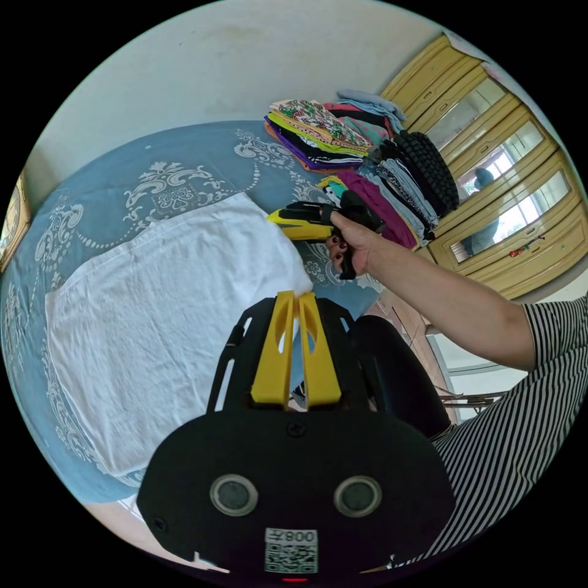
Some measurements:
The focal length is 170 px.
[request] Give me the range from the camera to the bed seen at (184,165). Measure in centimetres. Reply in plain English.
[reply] Close to 56.1 cm.
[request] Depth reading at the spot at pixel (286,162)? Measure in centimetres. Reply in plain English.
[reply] 81.9 cm or so.
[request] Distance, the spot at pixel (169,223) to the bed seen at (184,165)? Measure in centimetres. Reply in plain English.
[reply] Around 40.2 cm, point to point.
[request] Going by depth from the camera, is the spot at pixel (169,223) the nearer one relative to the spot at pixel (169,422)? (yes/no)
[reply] No
